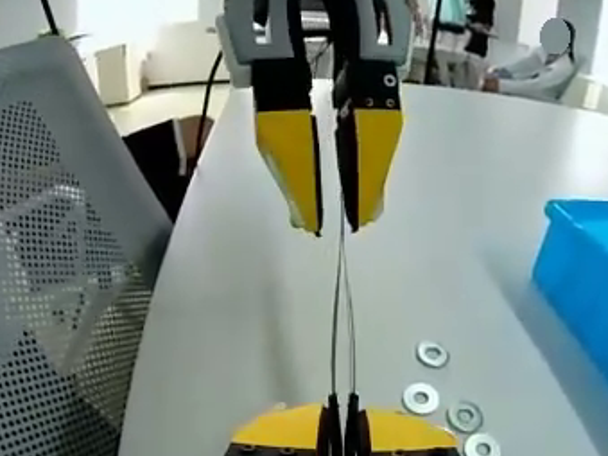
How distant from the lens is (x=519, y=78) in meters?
1.935

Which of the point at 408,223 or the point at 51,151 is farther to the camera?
the point at 408,223

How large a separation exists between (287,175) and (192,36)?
4.422 meters

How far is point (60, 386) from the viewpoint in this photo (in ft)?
0.460

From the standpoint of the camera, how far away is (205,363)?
162 millimetres

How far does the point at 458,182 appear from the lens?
0.334 metres

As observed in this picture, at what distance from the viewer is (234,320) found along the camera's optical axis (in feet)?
0.611

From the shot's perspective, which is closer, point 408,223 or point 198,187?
point 408,223

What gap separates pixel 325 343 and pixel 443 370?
0.187 feet

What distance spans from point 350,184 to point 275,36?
6.6 cm

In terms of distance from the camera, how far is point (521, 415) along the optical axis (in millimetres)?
131

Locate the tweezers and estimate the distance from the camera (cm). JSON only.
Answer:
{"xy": [341, 320], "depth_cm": 18.7}

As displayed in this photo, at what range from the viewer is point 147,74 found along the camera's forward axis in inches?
157.98

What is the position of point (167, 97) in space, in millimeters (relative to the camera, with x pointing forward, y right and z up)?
(3806, -1515, 1411)

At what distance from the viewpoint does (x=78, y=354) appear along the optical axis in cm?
16.0

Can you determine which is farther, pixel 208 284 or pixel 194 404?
pixel 208 284

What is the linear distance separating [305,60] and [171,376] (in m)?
0.146

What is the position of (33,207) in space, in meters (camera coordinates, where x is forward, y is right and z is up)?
(0.171, -0.150, 0.012)
